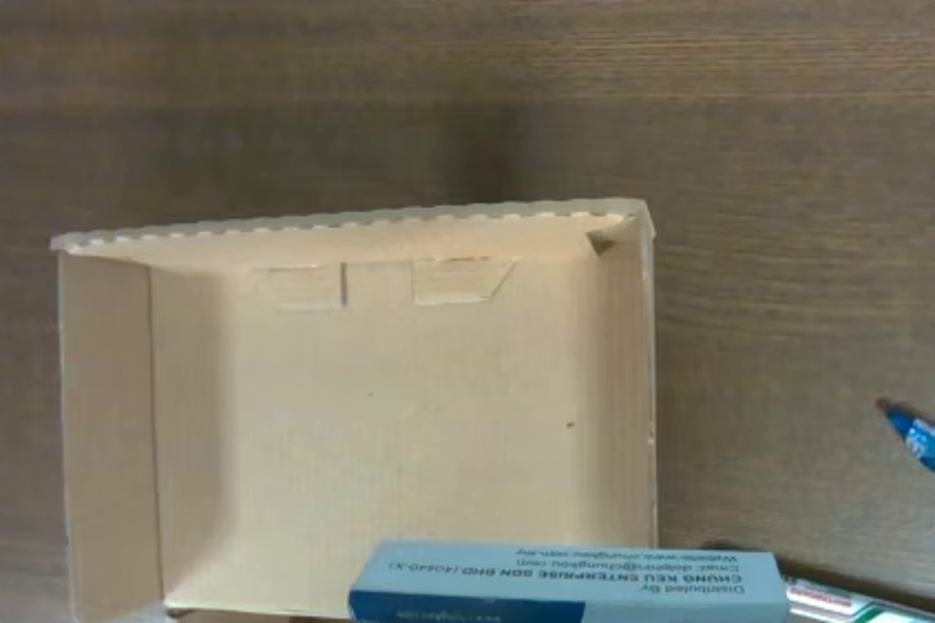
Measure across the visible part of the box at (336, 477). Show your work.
Real span ≈ 20.0 cm
Edges: (67, 492), (652, 461)
Span in the image = sqrt((652 - 67)^2 + (492 - 461)^2) = 586 px
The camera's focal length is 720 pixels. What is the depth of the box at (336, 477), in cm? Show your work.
Distance from the camera = focal length * real span / span in the image = 720 * 20.0 / 586 = 24.6 cm
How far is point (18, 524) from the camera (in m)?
0.414
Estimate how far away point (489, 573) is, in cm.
8.5
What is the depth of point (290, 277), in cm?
26.0
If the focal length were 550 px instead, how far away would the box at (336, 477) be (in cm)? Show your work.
Distance from the camera = focal length * real span / span in the image = 550 * 20.0 / 586 = 18.8 cm
